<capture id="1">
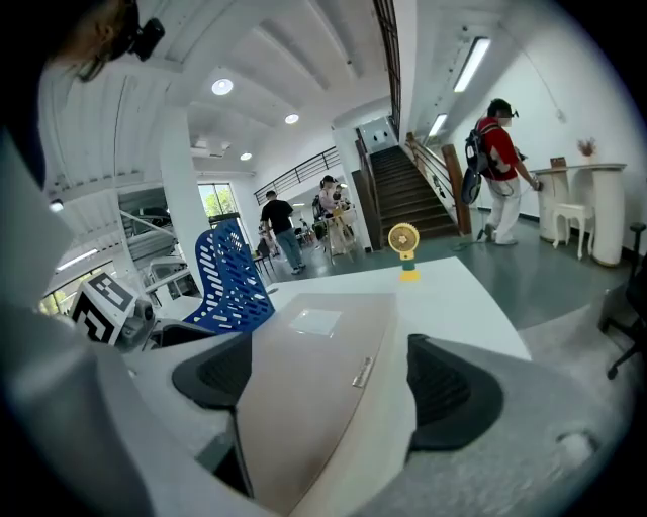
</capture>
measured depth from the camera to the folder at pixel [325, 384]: 0.13 m
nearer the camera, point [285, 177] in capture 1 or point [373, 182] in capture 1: Point [373, 182] in capture 1
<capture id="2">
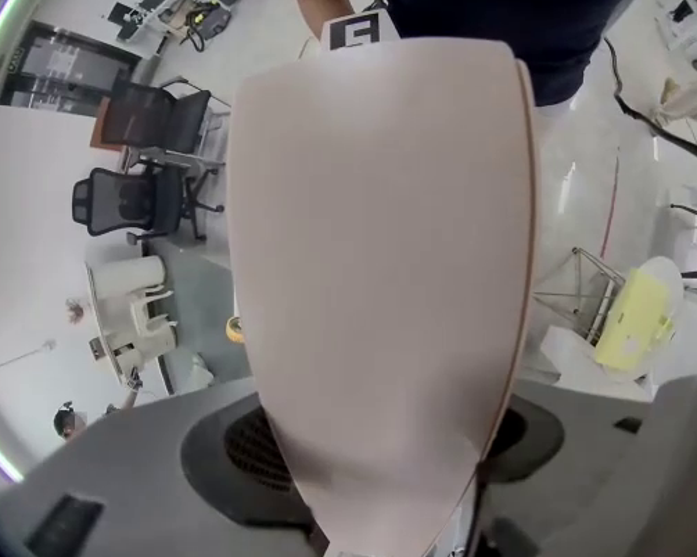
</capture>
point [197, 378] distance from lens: 1.74 m
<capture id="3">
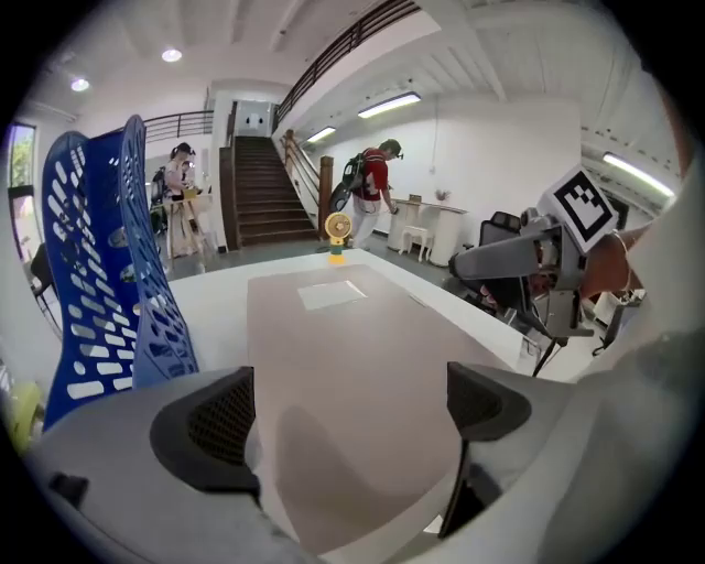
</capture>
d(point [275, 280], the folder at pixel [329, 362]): 0.18 m
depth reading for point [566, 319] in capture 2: 0.86 m
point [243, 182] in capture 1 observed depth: 6.89 m
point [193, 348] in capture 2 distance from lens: 1.89 m
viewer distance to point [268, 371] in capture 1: 0.17 m
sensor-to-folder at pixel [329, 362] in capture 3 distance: 0.14 m
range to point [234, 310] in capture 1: 0.32 m
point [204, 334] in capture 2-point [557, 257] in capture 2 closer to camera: Point [557, 257] in capture 2
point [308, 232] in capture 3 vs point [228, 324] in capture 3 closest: Point [228, 324] in capture 3
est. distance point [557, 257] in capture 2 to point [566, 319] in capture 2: 0.39 m
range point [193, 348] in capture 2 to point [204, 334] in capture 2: 0.38 m
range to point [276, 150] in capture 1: 6.34 m
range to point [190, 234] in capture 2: 1.82 m
